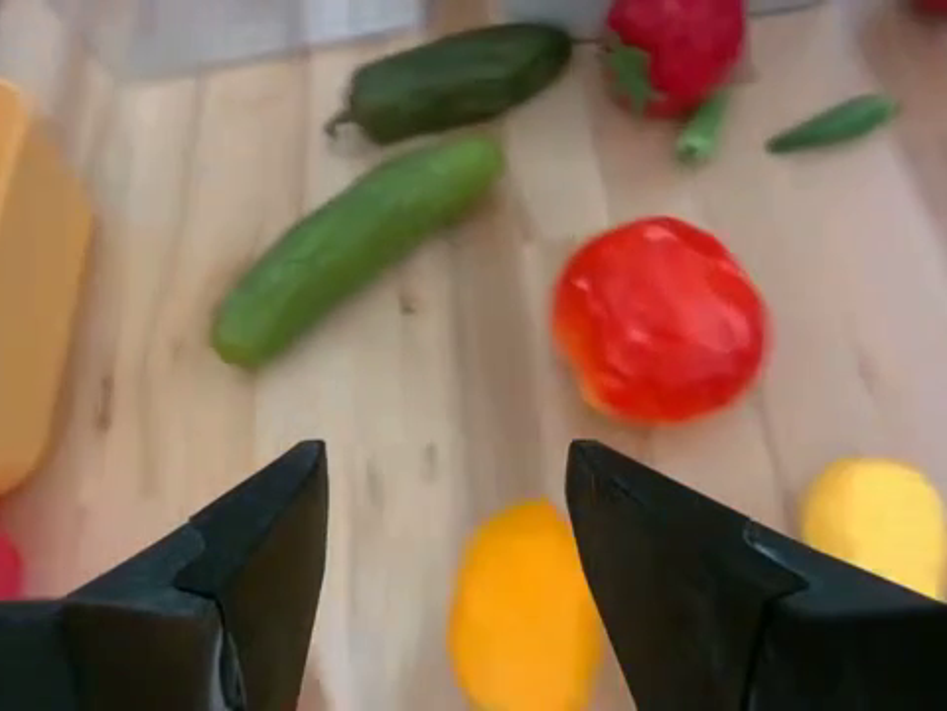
Would lifting the yellow lemon located at (876,516) straight up in the picture leave it on the left side of the image?
[A] no
[B] yes
Answer: A
Which thirds line would the red tomato located at (661,316) have to cross the centre of the frame to reach: right or left?
[A] right
[B] left
Answer: B
If this photo were mirrored left-to-right, would the yellow lemon located at (876,516) appear on the right or left of the red tomato located at (661,316)?
[A] left
[B] right
Answer: A
If each object's y is its pixel distance from the top edge of the image, which is farther from zero, the red tomato located at (661,316) or the yellow lemon located at (876,516)?
[A] the yellow lemon
[B] the red tomato
Answer: A
